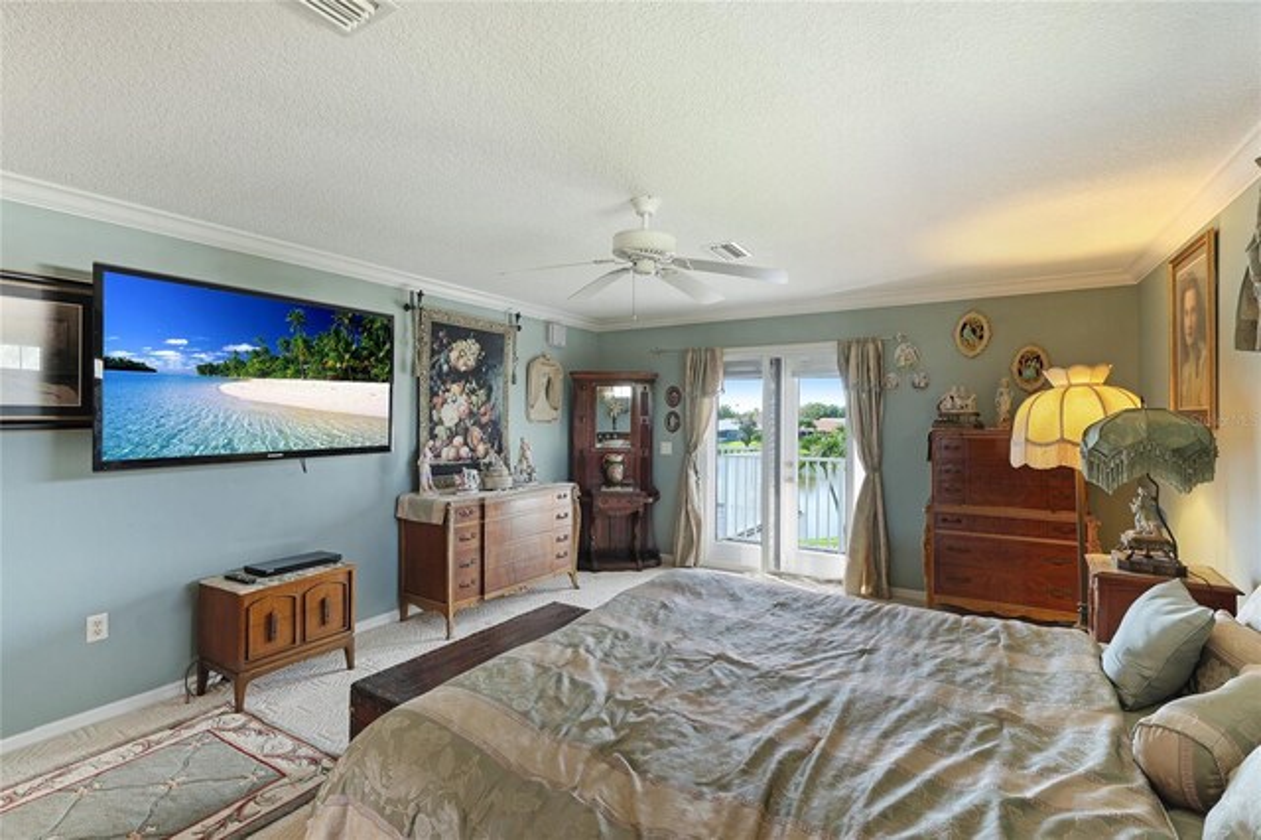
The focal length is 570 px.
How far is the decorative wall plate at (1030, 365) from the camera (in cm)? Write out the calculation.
Edges: (1030, 344), (1030, 392)
Real span ≈ 36.4 cm
Apparent span = 392 - 344 = 48 px
Distance = focal length × real span / apparent span = 570 × 36.4 / 48 = 432.2 cm
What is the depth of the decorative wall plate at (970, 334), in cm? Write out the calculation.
Edges: (972, 310), (972, 358)
Real span ≈ 37.8 cm
Apparent span = 358 - 310 = 48 px
Distance = focal length × real span / apparent span = 570 × 37.8 / 48 = 448.9 cm
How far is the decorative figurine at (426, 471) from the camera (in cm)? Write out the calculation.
Edges: (425, 443), (429, 492)
Real span ≈ 37.9 cm
Apparent span = √((429 - 425)² + (492 - 443)²) = 49 px
Distance = focal length × real span / apparent span = 570 × 37.9 / 49 = 440.9 cm
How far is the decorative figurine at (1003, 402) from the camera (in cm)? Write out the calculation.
Edges: (1004, 378), (1004, 426)
Real span ≈ 36.3 cm
Apparent span = 426 - 378 = 48 px
Distance = focal length × real span / apparent span = 570 × 36.3 / 48 = 431.1 cm
